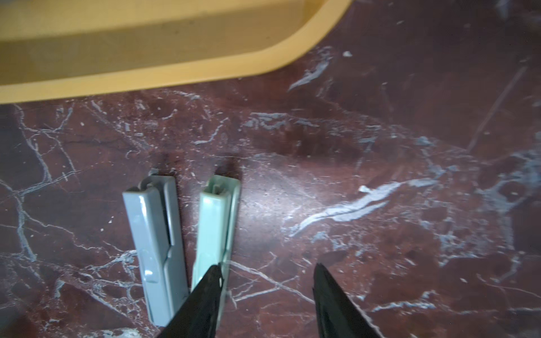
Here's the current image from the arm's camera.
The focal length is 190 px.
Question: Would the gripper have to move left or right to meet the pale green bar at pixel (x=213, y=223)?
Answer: left

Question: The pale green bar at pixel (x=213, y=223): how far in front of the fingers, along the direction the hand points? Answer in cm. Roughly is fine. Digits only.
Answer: 5

